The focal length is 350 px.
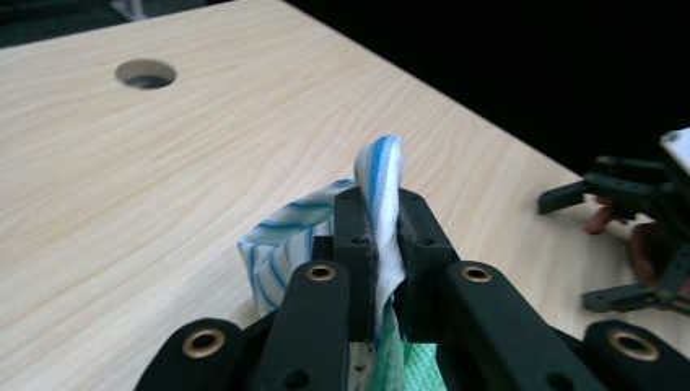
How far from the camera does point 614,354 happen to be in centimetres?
5.3

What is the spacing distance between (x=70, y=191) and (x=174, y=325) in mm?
118

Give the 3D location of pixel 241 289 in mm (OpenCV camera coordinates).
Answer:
(-63, 57, 214)

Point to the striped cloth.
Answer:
(383, 173)

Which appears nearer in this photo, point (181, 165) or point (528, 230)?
point (181, 165)

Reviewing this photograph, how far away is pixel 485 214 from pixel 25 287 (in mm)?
324

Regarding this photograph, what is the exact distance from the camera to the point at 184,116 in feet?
0.98

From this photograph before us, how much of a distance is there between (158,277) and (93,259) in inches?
1.51

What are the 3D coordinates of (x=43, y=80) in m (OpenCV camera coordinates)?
(-0.246, -0.094, 0.286)

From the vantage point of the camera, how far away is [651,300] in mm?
245

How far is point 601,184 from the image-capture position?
0.989 ft

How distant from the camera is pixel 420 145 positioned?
35.6 centimetres

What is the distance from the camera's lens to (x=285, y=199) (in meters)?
0.27

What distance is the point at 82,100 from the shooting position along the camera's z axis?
0.925 ft

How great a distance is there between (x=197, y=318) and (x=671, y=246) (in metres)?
0.33

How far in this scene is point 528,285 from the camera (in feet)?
0.90

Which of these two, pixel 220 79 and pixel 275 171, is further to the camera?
pixel 220 79
